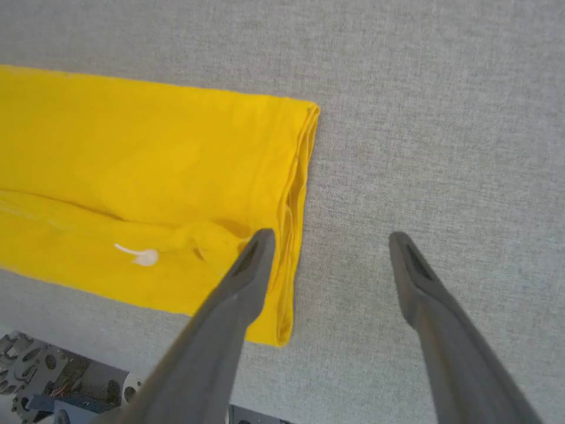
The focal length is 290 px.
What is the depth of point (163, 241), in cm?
14.7
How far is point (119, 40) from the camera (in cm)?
15.8
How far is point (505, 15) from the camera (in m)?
0.13
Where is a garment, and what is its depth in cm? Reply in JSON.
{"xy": [104, 166], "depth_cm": 15.5}
